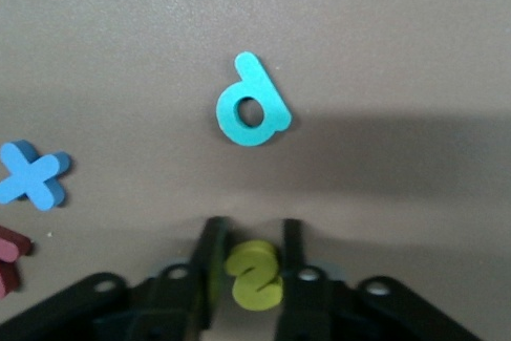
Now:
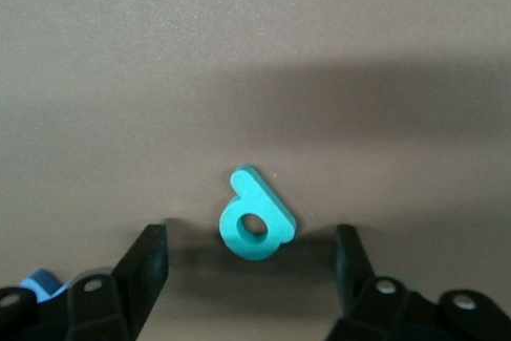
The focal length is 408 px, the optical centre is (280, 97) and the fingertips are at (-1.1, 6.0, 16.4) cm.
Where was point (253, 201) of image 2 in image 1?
[254, 84]
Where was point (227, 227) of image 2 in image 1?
[225, 108]
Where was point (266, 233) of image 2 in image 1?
[261, 122]
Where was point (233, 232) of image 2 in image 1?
[230, 115]
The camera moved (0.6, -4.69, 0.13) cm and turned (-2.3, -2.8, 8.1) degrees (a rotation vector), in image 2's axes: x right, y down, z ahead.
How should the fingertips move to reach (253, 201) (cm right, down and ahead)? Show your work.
Same point in image 1: (254, 84)
Lens distortion: small
Without the rotation = (254, 84) rotated by (2.3, 2.8, -8.1) degrees = (271, 70)
Shift in y = 70 - 201 = -131 px
Pixels from centre = 70 - 97 = -27 px
Depth = (focal length * move down - pixels from centre * move ahead) / shift = (408 * (-4.69) - (-27) * 0.13) / (-131) = (-1913.52 - (-3.51)) / (-131) = -1910.01 / (-131) = 14.6 cm
Right of the camera = (x - centre x) * depth / focal length = (253 - 280) * 14.6 / 408 = -1.0 cm
Down from the camera = (y - centre y) * depth / focal length = (201 - 97) * 14.6 / 408 = 3.7 cm
Offset = (right, down, depth) - fingertips = (-1.0, 3.7, 14.6) - (-1.1, 6.0, 16.4) = (0.1, -2.3, -1.8) cm
Would the fingertips close on that exact spot? no
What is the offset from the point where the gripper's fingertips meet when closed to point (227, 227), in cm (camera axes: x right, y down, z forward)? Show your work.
Same point in image 1: (225, 108)
Lens distortion: small
Without the rotation = (225, 108) rotated by (2.3, 2.8, -8.1) degrees = (246, 98)
Shift in y = 98 - 227 = -129 px
Pixels from centre = 98 - 97 = 1 px
Depth = (focal length * move down - pixels from centre * move ahead) / shift = (408 * (-4.69) - 1 * 0.13) / (-129) = (-1913.52 - 0.13) / (-129) = -1913.65 / (-129) = 14.8 cm
Right of the camera = (x - centre x) * depth / focal length = (227 - 280) * 14.8 / 408 = -1.9 cm
Down from the camera = (y - centre y) * depth / focal length = (227 - 97) * 14.8 / 408 = 4.7 cm
Offset = (right, down, depth) - fingertips = (-1.9, 4.7, 14.8) - (-1.1, 6.0, 16.4) = (-0.8, -1.3, -1.6) cm
Would the fingertips close on that exact spot? maybe
